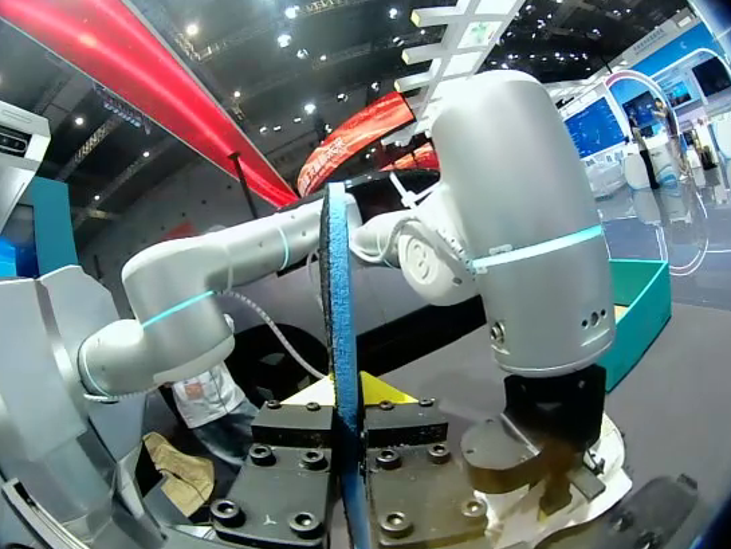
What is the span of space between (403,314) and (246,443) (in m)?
1.834

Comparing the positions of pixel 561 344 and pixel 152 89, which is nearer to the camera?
pixel 561 344

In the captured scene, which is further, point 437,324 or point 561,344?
point 437,324

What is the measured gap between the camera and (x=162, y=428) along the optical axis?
1.594 meters

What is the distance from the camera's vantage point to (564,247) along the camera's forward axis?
11.7 centimetres

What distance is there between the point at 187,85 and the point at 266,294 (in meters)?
4.532

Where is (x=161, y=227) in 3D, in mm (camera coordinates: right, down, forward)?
(-5094, -1180, 5747)

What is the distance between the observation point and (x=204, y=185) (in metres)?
6.056

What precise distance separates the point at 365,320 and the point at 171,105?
5.209 m

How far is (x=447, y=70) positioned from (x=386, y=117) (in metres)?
2.368

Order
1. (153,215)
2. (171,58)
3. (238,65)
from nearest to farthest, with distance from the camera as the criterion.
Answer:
(171,58), (238,65), (153,215)

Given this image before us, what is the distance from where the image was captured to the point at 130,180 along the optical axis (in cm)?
498.6

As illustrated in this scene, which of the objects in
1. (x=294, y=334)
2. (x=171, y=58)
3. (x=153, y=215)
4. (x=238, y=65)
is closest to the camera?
(x=294, y=334)

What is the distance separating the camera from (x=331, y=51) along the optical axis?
4.655 m

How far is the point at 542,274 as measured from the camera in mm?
124

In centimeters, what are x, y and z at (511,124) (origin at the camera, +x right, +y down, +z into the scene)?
(7.8, -7.9, 12.1)

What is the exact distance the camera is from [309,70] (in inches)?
195.01

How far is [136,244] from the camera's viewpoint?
18.135ft

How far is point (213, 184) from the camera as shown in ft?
20.076

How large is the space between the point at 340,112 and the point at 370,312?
239.50 inches

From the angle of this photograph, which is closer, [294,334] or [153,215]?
[294,334]

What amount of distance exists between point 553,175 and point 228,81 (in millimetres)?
6382

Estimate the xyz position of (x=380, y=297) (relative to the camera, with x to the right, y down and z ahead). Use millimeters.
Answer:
(139, 213, 2674)
